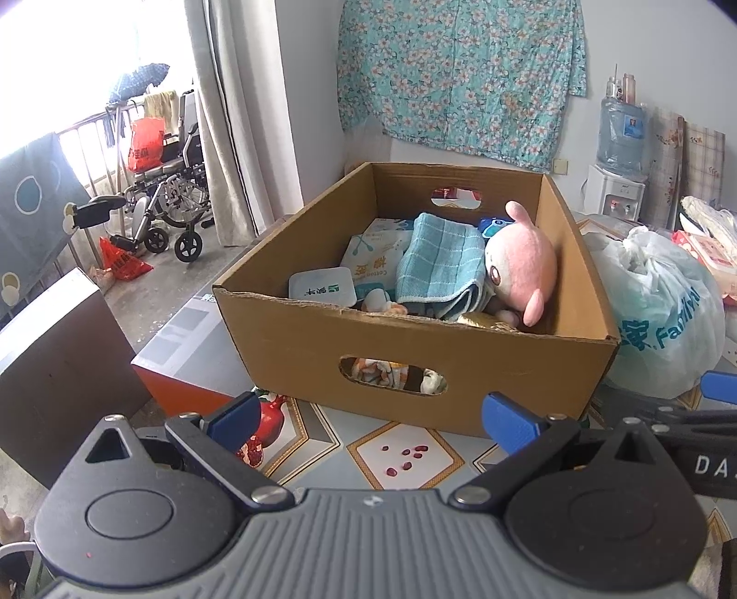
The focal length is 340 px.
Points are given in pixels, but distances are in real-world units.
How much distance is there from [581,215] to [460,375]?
2.004ft

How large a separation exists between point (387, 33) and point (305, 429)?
6.655ft

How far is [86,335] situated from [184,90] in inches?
78.57

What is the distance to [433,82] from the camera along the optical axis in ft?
5.142

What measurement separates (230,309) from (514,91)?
1.886 metres

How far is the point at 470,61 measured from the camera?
1434 millimetres

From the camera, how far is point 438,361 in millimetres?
227

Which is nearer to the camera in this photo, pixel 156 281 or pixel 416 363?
pixel 416 363

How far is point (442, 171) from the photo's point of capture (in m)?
0.506

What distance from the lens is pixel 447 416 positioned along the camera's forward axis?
0.262 metres

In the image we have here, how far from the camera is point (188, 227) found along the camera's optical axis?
5.140ft

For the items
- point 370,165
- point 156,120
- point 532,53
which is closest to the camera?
point 370,165

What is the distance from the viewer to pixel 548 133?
5.003 ft

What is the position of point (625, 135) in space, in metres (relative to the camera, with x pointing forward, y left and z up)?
(1.193, -1.229, 0.873)

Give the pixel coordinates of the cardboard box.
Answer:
(415,369)

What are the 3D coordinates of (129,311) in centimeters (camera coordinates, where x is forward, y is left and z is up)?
(132.8, 116.1, 0.9)

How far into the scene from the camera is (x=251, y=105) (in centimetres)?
134.6

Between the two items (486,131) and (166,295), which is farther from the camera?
(486,131)
